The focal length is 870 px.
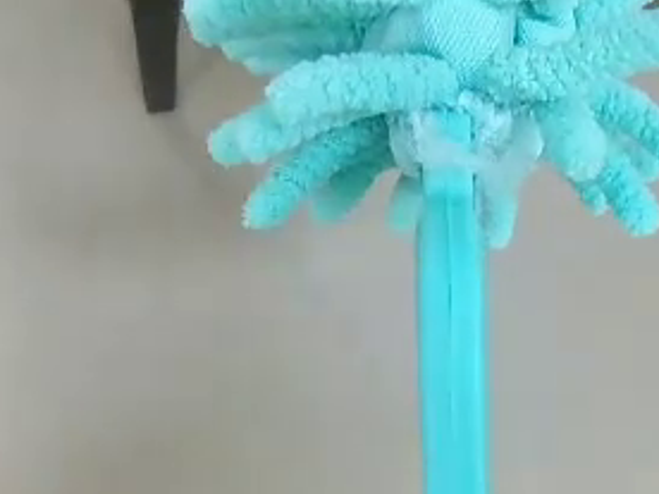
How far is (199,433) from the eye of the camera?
0.337 metres

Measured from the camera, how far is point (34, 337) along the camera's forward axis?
0.326 meters

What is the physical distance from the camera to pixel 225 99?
0.339m

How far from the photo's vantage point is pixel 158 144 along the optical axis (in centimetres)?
33.5

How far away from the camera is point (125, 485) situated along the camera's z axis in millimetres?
332

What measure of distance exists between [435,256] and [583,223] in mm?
268

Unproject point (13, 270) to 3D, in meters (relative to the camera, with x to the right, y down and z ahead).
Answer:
(-0.124, 0.007, 0.324)

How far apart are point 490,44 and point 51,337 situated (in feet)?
0.875

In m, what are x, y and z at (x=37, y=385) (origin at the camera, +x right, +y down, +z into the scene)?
(-0.116, 0.052, 0.326)

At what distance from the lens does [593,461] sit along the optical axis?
367 millimetres

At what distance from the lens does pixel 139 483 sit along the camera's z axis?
33.3cm

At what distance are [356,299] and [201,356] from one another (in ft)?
0.217

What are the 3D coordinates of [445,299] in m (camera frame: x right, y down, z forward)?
(0.016, 0.007, 0.117)

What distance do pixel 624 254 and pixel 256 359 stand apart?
0.168m

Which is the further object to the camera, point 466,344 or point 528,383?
point 528,383

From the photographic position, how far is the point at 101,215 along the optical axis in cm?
33.1

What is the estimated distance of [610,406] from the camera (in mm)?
369

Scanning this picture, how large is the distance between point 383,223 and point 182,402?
10.7 centimetres

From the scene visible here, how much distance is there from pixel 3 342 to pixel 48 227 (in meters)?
0.048
